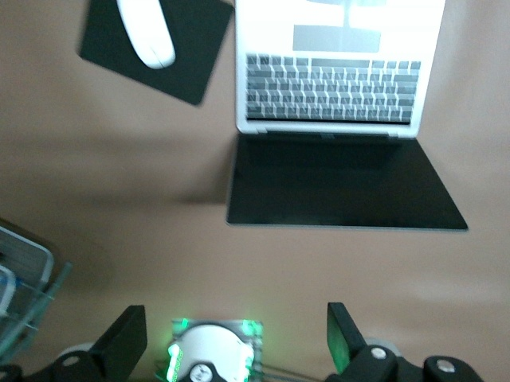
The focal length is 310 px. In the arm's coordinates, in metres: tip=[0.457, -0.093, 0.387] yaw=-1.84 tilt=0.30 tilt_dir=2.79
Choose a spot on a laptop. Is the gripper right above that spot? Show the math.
Laptop: at (333, 72)
Going straight down, the gripper lands at: (255, 151)
Gap right in the image ≈ 0.122 m
Gap up in the image ≈ 0.116 m
Image right, in the arm's axes = (cos(yaw), sin(yaw)) = (cos(-1.84), sin(-1.84)) = (-0.266, -0.964)
Image up, in the arm's axes = (-sin(yaw), cos(yaw)) = (0.964, -0.266)
Move = gap right × image right + gap up × image up = 0.122 × (-0.266, -0.964) + 0.116 × (0.964, -0.266) = (0.079, -0.148) m
Goal = tip + move = (0.457, -0.093) + (0.079, -0.148) = (0.536, -0.241) m
Length of the move = √(0.079² + (-0.148)²) = 0.168 m
Lined up (within 0.02 m)? 0.168 ≥ 0.02, so no
